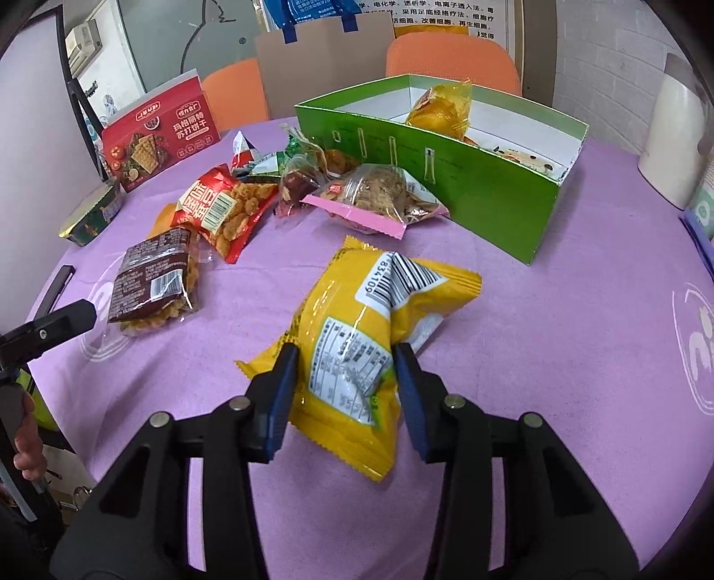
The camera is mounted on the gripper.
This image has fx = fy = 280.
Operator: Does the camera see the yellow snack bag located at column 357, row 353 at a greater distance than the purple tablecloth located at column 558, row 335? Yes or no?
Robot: No
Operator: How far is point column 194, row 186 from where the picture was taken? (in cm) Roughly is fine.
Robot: About 21 centimetres
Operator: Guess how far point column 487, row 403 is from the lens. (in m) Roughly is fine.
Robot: About 0.11 metres
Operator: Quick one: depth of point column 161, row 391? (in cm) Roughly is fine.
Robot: About 14 centimetres
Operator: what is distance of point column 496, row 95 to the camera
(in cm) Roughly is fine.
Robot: About 25 centimetres
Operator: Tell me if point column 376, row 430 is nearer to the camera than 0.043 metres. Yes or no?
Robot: No
